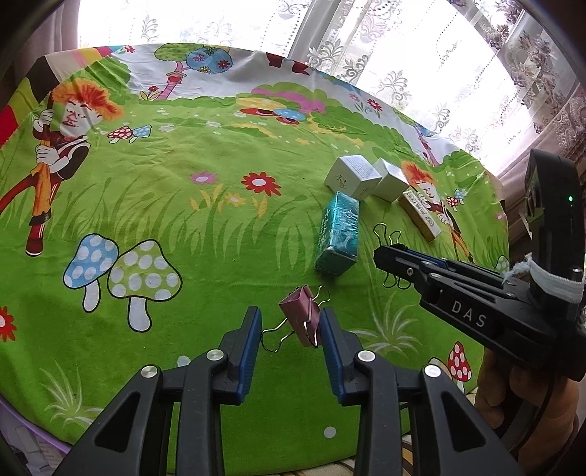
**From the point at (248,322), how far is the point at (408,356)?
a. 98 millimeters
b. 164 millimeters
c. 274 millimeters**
b.

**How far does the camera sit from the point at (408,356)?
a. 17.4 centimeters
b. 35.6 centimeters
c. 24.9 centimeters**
a.

